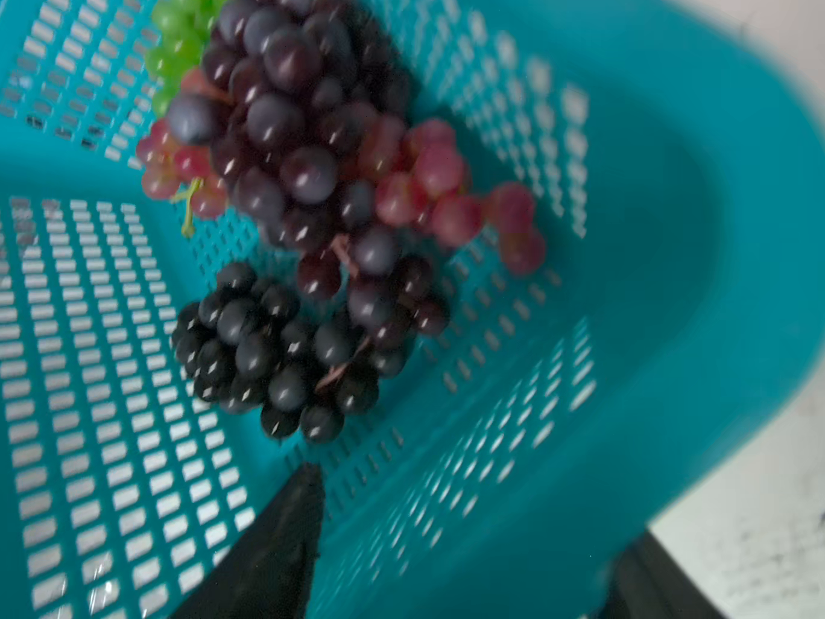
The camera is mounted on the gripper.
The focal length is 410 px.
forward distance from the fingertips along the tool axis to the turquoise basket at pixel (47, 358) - 3.7 inches.
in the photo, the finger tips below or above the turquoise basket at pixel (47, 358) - Below.
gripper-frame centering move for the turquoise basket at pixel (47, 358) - Left 7.9 inches, down 1.8 inches.
